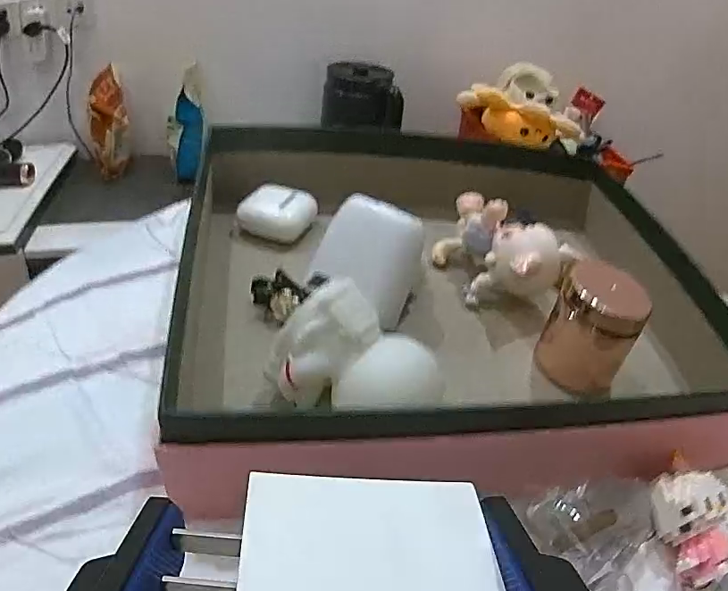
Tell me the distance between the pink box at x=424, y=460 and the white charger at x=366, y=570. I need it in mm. The distance is about 94mm.
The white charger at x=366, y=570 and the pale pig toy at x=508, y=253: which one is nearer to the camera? Should be the white charger.
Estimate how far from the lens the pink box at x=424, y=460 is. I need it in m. The pink box at x=424, y=460 sits about 0.181m away.
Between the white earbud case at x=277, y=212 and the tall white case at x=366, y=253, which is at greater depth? It would be the white earbud case.
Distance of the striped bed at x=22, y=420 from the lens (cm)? 20.1cm.
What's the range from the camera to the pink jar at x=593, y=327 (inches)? The camera is 9.3in from the pink jar at x=593, y=327.
